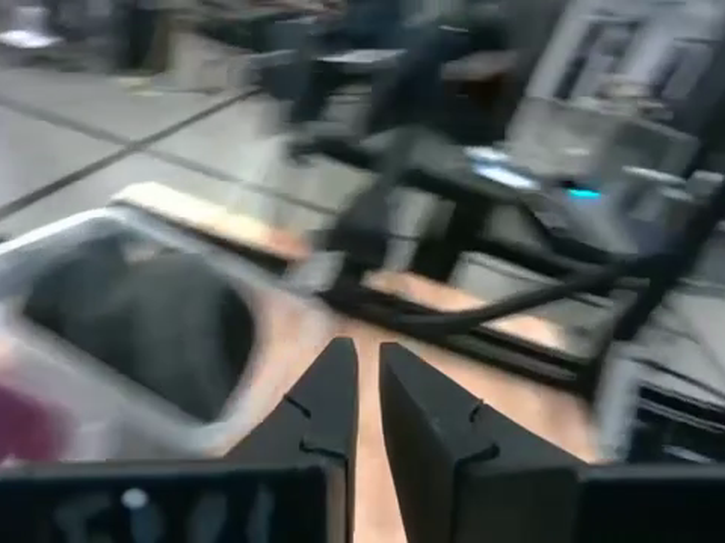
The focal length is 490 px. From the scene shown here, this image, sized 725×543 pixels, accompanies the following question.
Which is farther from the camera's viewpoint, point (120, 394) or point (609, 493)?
point (120, 394)

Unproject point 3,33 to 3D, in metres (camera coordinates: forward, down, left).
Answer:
(3.254, -1.679, 2.527)

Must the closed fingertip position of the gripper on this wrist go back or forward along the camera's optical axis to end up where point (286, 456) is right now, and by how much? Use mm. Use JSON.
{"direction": "back", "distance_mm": 51}

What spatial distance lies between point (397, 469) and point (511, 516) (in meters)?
0.04

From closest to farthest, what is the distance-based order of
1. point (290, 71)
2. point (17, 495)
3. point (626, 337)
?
point (17, 495), point (290, 71), point (626, 337)

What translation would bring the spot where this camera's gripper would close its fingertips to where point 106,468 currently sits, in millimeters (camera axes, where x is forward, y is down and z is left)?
(-75, -6, 21)

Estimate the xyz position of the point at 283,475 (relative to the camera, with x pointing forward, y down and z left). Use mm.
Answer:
(35, 15, 6)

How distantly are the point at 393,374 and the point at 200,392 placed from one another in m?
0.35

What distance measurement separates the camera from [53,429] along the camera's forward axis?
0.955 feet

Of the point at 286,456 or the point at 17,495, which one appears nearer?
the point at 17,495

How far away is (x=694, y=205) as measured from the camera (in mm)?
618

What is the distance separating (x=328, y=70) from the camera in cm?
33.8

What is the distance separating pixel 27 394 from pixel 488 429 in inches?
12.39

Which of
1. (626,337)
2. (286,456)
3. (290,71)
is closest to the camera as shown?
(286,456)

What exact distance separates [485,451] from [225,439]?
1.138 ft

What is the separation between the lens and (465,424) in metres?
0.07

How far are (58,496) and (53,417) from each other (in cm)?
31.8

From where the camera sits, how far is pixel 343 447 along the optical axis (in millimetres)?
63

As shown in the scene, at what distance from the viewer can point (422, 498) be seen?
7.5cm

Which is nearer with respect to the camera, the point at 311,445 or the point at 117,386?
the point at 311,445

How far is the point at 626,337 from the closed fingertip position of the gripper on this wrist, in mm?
734

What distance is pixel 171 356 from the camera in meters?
0.41

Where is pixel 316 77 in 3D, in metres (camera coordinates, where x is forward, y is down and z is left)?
(0.338, -0.134, 0.032)

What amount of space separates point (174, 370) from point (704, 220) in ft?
2.05

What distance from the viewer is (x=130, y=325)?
0.44 metres

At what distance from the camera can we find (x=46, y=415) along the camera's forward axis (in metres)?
0.29

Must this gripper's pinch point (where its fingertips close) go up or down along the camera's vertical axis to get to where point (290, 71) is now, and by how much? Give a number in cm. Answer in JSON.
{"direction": "up", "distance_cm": 15.6}
